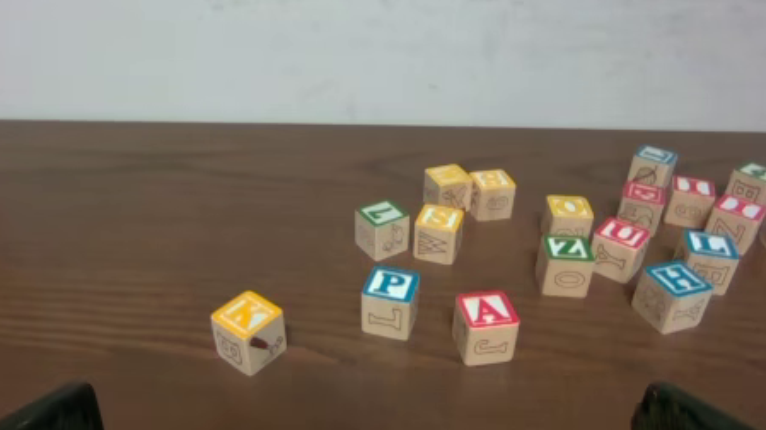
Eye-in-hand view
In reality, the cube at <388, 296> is 3.2 cm wide.
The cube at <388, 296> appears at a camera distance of 32.7 cm.
